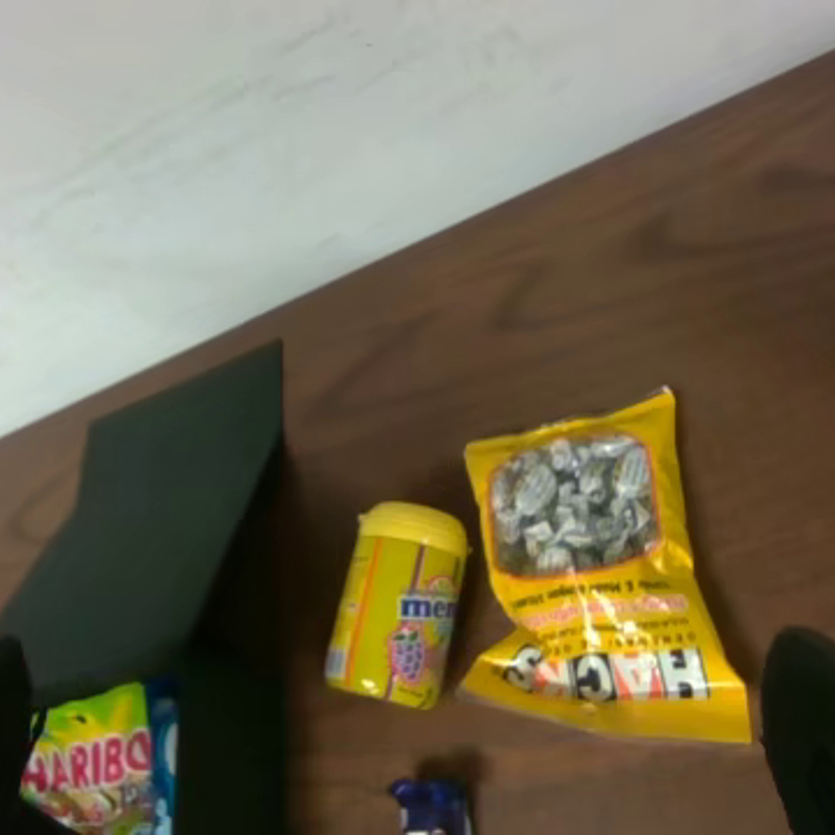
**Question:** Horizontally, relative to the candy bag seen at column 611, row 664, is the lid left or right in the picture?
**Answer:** left

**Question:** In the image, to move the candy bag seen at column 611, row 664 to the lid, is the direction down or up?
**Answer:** up

